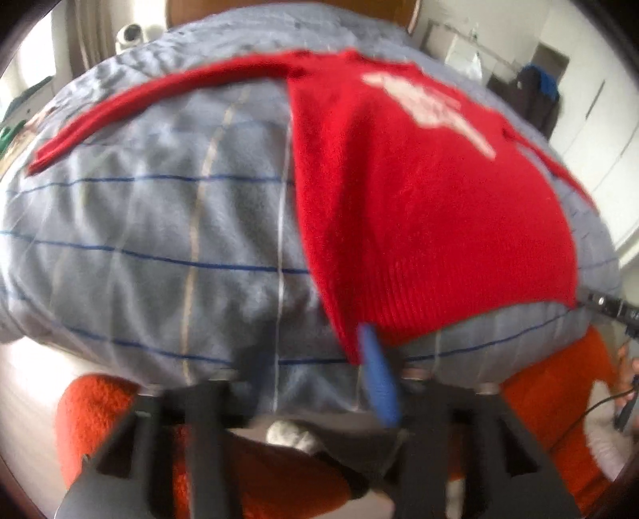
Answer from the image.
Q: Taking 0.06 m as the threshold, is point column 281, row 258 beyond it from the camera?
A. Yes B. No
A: A.
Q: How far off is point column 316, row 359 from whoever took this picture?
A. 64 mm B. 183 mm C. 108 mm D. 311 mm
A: C.
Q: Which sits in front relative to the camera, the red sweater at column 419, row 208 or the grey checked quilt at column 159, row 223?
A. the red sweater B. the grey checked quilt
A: B.
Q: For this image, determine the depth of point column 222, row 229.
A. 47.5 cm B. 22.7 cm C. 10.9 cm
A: C.
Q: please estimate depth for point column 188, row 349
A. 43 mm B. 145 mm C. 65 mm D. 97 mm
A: D.
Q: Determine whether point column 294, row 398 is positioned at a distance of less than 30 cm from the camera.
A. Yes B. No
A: A.
